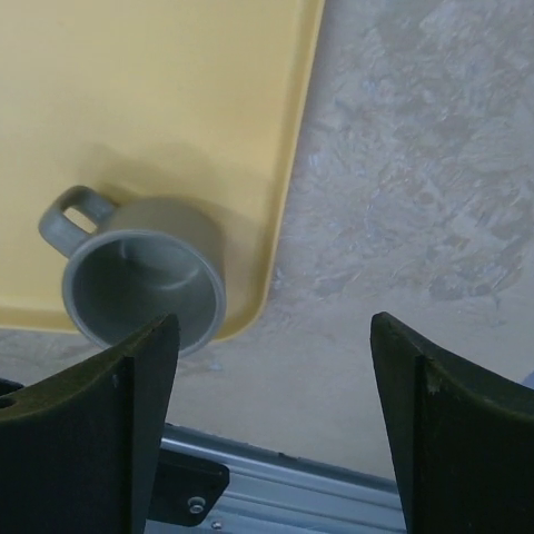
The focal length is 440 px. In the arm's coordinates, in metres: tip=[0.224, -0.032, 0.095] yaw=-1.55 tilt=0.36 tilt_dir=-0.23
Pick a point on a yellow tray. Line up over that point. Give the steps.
Yellow tray: pixel (130, 99)
Spot straight below the gripper: (260, 217)
Gap right in the picture: about -0.055 m
Gap up in the picture: about 0.058 m
Picture right, in the arm's axes = (cos(yaw), sin(yaw)) = (cos(-1.55), sin(-1.55)) = (0.021, -1.000)
Picture up, in the arm's axes = (-sin(yaw), cos(yaw)) = (1.000, 0.021)
Move = gap right * picture right + gap up * picture up = -0.055 * (0.021, -1.000) + 0.058 * (1.000, 0.021) = (0.057, 0.056) m
Target = tip + move = (0.224, -0.032) + (0.057, 0.056) = (0.281, 0.024) m
Distance to move = sqrt(0.057^2 + 0.056^2) = 0.080 m
Lined up before the move (within 0.02 m)? 0.080 >= 0.02, so no
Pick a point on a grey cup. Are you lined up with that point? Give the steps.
Grey cup: pixel (150, 261)
Spot straight below the gripper: (260, 217)
Gap right in the picture: about -0.056 m
Gap up in the picture: about -0.019 m
Picture right, in the arm's axes = (cos(yaw), sin(yaw)) = (cos(-1.55), sin(-1.55)) = (0.021, -1.000)
Picture up, in the arm's axes = (-sin(yaw), cos(yaw)) = (1.000, 0.021)
Move = gap right * picture right + gap up * picture up = -0.056 * (0.021, -1.000) + (-0.019) * (1.000, 0.021) = (-0.020, 0.056) m
Target = tip + move = (0.224, -0.032) + (-0.020, 0.056) = (0.204, 0.024) m
Distance to move = sqrt((-0.020)^2 + 0.056^2) = 0.059 m
Lined up (within 0.02 m)? 0.059 >= 0.02, so no
